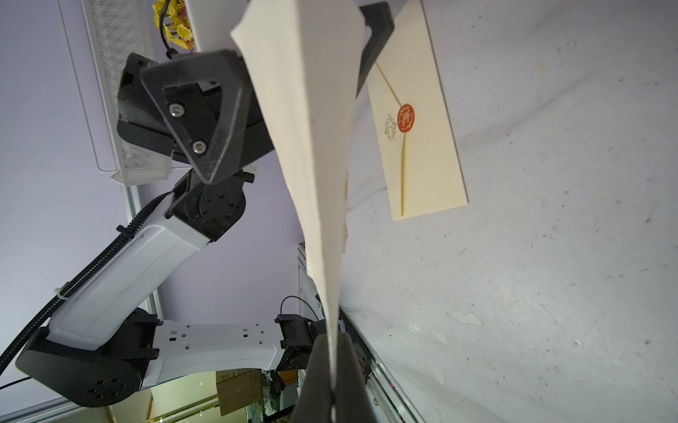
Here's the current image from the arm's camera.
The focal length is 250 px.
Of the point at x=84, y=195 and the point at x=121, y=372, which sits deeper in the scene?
point at x=84, y=195
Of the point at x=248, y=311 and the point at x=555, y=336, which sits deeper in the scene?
point at x=248, y=311
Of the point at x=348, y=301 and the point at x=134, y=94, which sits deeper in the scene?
point at x=348, y=301
